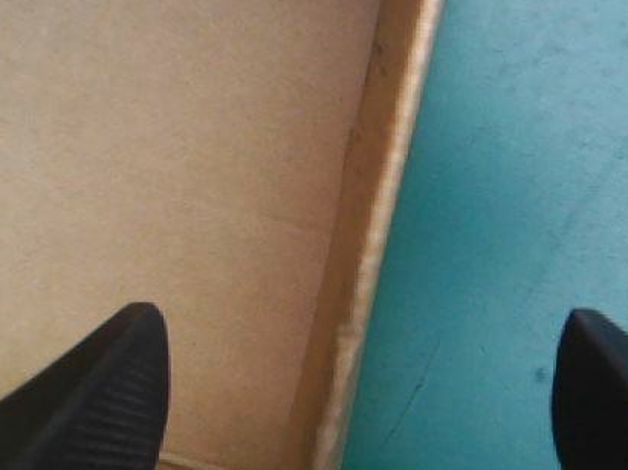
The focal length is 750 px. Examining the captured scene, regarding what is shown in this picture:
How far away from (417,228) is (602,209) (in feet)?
0.18

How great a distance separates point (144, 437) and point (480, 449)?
14.5 centimetres

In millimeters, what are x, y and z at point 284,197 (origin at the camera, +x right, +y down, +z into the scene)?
(-9, -11, 228)

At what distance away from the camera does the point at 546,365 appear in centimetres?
22.7

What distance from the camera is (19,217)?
0.24m

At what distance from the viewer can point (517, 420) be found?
23.1 cm

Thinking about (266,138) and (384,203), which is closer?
(384,203)

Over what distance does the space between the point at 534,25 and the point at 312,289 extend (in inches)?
4.03

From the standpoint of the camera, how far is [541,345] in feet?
0.74

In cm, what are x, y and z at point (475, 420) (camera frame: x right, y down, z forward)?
(4.9, 5.6, 23.3)

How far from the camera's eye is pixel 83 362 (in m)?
0.10

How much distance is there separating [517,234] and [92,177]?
0.13 m

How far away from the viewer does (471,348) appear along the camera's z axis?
0.23 m

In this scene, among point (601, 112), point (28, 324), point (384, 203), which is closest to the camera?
point (384, 203)

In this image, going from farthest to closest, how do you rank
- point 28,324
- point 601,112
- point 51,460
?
point 28,324, point 601,112, point 51,460

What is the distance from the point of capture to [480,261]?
0.23m

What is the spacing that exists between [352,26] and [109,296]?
112 mm

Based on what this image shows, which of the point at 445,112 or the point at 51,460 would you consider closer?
the point at 51,460

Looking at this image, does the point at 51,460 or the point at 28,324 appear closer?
the point at 51,460

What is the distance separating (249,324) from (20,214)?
0.260 feet

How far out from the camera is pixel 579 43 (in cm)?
21.2

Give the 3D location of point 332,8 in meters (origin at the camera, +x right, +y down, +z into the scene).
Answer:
(0.005, -0.067, 0.217)

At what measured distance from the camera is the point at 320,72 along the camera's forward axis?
8.67 inches
